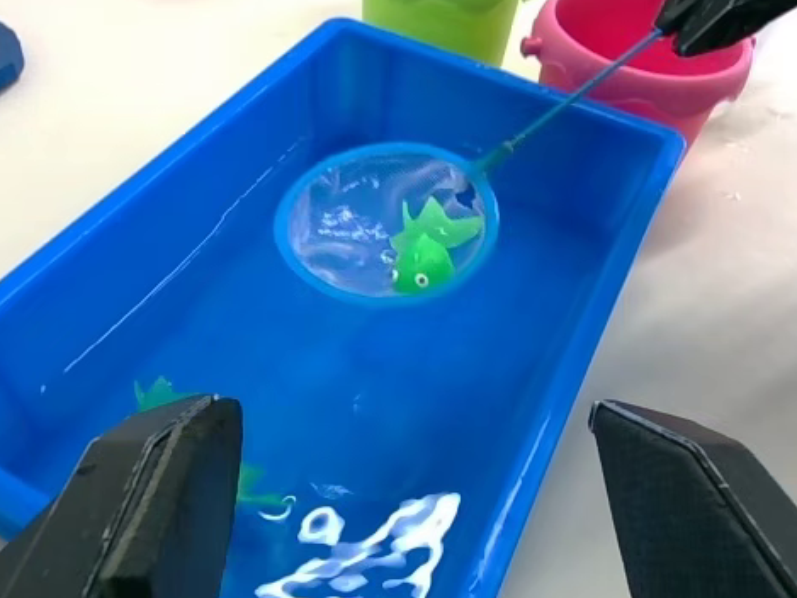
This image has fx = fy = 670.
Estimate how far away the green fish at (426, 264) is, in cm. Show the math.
Actual size ≈ 2.2 cm
Edge pixels: (400, 291), (445, 246)
Size in the image = √((445 − 400)² + (291 − 246)²) = 64 px
Distance from the camera = focal length × actual size / size in the image = 670 × 2.2 / 64 = 23.0 cm
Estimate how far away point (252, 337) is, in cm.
26.8
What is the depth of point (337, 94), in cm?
32.6
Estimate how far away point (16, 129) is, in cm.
37.1
